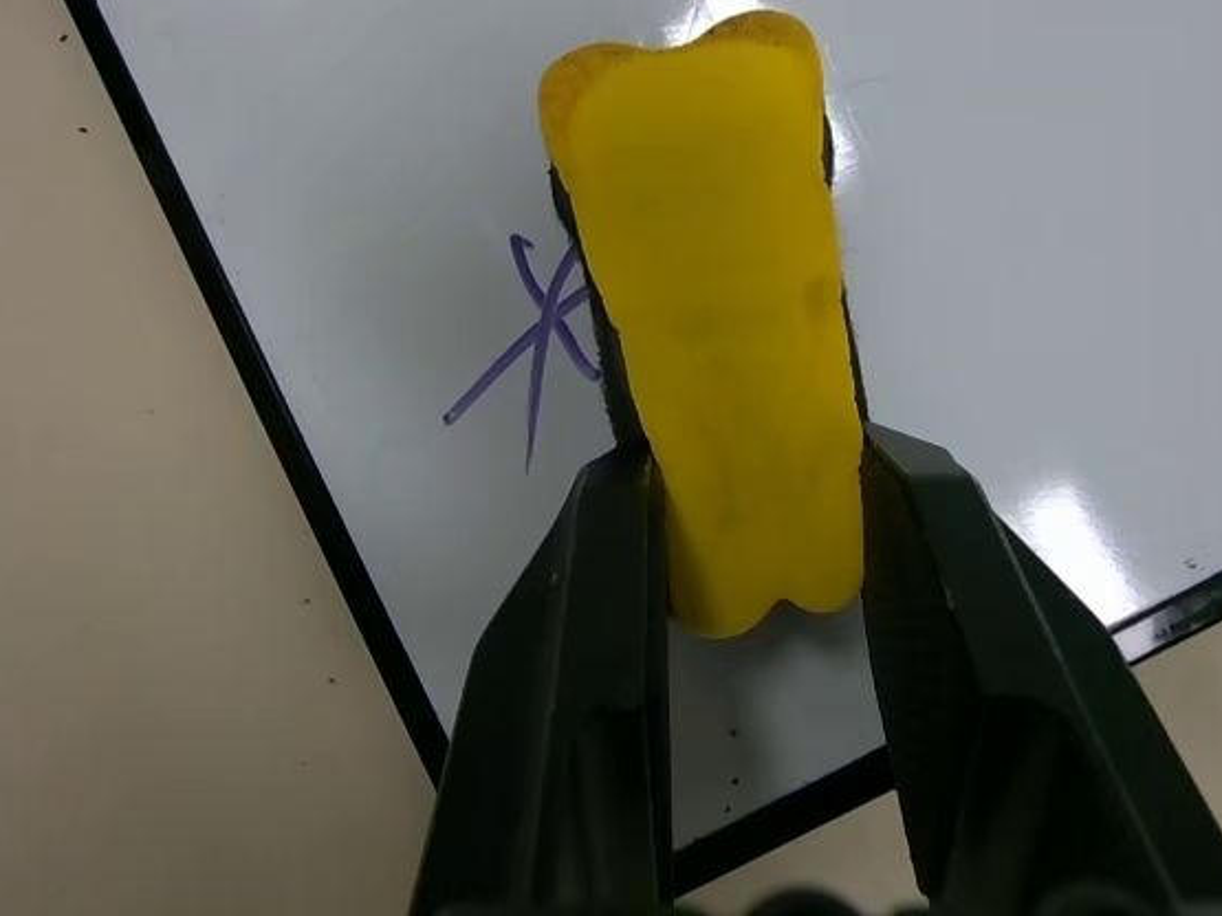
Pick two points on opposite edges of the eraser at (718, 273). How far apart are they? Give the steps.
Real size ≈ 5.9 cm
Endpoints: (672, 48), (787, 602)
Size in pixels = √((787 - 672)² + (602 - 48)²) = 566 px
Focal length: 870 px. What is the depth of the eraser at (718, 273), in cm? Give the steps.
Depth = focal length × real size / size in pixels = 870 × 5.9 / 566 = 9.1 cm
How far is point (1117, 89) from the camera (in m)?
0.120
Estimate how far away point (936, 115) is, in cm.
12.3
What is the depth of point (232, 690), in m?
0.127
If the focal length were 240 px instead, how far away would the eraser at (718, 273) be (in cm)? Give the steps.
Depth = focal length × real size / size in pixels = 240 × 5.9 / 566 = 2.5 cm
